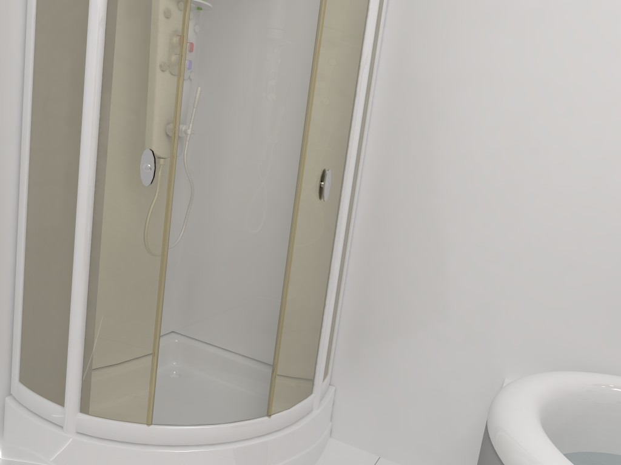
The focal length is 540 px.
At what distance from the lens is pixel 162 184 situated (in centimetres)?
158

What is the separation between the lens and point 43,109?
1.66 metres

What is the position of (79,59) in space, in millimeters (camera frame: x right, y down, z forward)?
(-674, -504, 1566)

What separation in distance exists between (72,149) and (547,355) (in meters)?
1.74

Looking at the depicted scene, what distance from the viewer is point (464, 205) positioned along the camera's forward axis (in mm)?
2005

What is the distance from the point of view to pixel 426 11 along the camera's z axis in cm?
200

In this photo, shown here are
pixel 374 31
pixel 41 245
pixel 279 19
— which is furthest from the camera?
pixel 279 19

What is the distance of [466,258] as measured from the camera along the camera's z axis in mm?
2020

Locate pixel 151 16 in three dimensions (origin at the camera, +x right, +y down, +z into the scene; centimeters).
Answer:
(-44, -60, 150)

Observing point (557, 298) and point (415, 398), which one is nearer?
point (557, 298)

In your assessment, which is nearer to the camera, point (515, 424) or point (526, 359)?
point (515, 424)

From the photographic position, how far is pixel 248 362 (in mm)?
2437

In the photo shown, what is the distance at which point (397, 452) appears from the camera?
7.28 ft

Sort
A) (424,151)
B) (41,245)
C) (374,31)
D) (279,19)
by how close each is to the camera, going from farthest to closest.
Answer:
(279,19)
(424,151)
(374,31)
(41,245)

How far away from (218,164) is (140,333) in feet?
3.32

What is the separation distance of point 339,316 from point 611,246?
1040 mm

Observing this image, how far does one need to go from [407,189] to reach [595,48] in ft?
2.57

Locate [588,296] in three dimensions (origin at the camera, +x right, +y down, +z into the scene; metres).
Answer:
(0.96, 0.22, 1.86)

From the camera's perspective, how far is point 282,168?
7.57 ft

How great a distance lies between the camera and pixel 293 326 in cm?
185

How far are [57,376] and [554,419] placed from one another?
60.8 inches

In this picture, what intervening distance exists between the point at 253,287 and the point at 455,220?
3.11 feet

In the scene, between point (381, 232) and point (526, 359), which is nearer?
point (526, 359)
